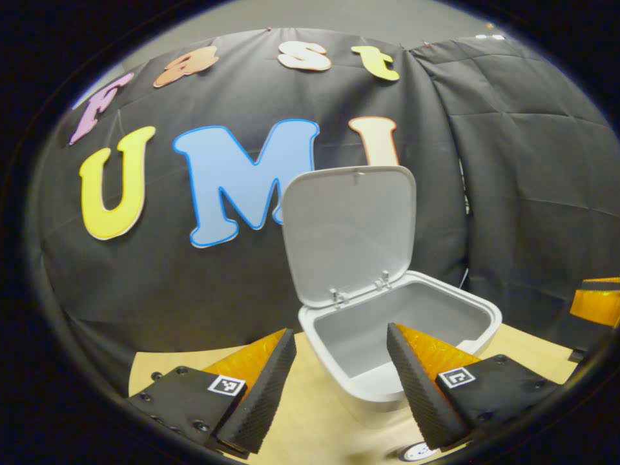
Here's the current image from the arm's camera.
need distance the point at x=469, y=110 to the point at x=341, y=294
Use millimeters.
Approximately 783 mm
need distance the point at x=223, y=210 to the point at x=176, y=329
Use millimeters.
Approximately 411 mm
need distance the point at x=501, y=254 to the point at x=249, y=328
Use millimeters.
Approximately 868 mm
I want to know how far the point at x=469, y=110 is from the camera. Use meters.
Approximately 0.427 m
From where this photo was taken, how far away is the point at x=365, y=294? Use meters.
Approximately 0.317 m
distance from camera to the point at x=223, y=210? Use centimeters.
Approximately 44.4 cm
